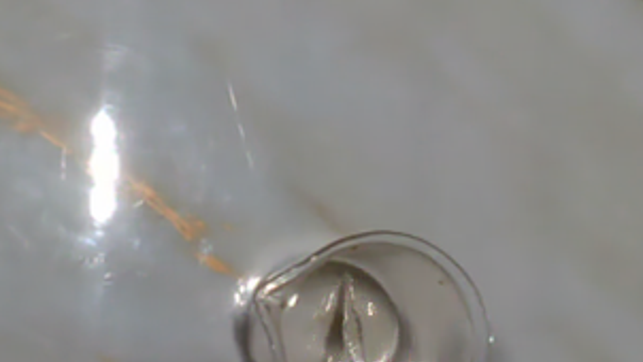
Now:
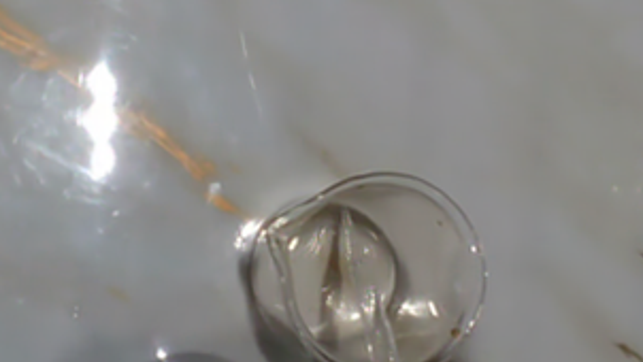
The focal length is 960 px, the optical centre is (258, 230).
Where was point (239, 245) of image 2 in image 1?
[235, 305]
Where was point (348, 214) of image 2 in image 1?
[349, 272]
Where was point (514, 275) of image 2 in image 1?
[524, 329]
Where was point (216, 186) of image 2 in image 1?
[208, 245]
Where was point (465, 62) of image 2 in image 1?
[464, 109]
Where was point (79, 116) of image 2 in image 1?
[64, 177]
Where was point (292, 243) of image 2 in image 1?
[289, 304]
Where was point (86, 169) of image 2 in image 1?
[72, 231]
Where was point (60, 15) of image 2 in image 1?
[43, 75]
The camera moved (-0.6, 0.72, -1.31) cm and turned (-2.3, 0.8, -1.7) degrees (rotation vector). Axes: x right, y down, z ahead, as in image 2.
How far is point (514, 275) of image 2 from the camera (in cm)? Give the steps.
Same point in image 1: (524, 329)
Lens distortion: small
With the camera's turn undone = (524, 329) rotated by (2.3, -0.8, 1.7) degrees = (506, 297)
Shift in y = 297 - 275 = 22 px
Pixels from centre = 297 - 230 = 67 px
Depth = (focal length × move down - pixels from centre × move ahead) / shift = (960 × 0.72 - 67 × (-1.31)) / 22 = (691.2 - (-87.77)) / 22 = 778.97 / 22 = 35.4 cm
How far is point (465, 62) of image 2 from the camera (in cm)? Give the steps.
Same point in image 1: (464, 109)
Lens distortion: small
With the camera's turn undone = (464, 109) rotated by (2.3, -0.8, 1.7) degrees = (455, 76)
Shift in y = 76 - 62 = 14 px
Pixels from centre = 76 - 230 = -154 px
Depth = (focal length × move down - pixels from centre × move ahead) / shift = (960 × 0.72 - (-154) × (-1.31)) / 14 = (691.2 - 201.74) / 14 = 489.46 / 14 = 35.0 cm
